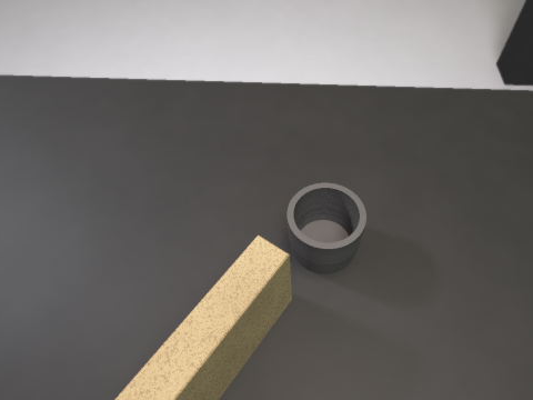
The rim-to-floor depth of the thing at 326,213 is 3.9 cm.
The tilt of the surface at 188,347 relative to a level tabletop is 0 deg.
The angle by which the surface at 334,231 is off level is 0 deg.
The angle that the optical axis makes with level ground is 54 deg.
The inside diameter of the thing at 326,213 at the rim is 4.4 cm.
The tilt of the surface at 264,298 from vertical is 0 deg.
